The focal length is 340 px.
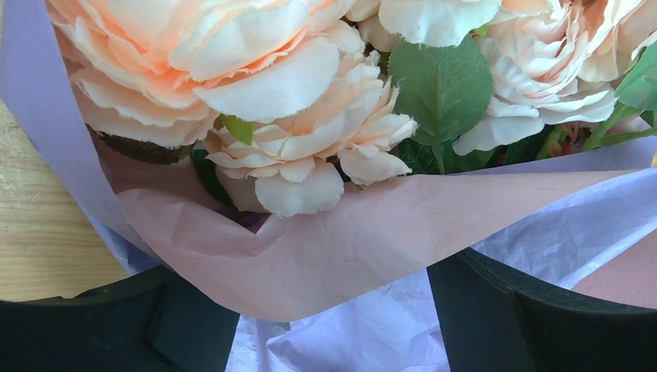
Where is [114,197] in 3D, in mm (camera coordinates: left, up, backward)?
(59, -2, -88)

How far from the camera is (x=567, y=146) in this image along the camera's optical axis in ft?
0.40

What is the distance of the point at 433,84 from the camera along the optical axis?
0.300 feet

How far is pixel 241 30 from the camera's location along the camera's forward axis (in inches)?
2.64

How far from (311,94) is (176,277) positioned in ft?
0.19

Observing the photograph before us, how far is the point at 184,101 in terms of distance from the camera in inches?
2.86

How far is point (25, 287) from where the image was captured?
11.2 centimetres

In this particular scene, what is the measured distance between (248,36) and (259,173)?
0.04 m

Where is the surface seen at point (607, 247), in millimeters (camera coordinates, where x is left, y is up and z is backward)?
(-118, -25, -142)

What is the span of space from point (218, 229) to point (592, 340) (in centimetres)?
9.0

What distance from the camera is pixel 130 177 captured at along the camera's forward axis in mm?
96

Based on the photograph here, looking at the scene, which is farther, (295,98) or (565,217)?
(565,217)

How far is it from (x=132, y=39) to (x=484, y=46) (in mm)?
88

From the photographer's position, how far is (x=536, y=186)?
0.10m

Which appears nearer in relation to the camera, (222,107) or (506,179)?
(222,107)

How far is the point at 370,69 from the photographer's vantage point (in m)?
0.09

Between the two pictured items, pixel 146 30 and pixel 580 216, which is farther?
pixel 580 216

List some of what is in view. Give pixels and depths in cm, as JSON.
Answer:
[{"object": "pink inner paper", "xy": [349, 241], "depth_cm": 9.9}, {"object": "flowers", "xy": [256, 86], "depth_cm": 7.2}]
